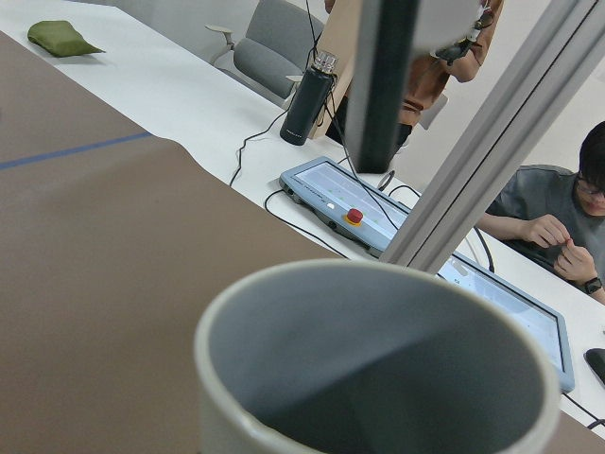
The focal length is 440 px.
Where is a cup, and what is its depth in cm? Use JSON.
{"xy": [333, 355], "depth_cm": 15.6}
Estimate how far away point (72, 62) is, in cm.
95.9
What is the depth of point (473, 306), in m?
0.135
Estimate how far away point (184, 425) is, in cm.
31.2
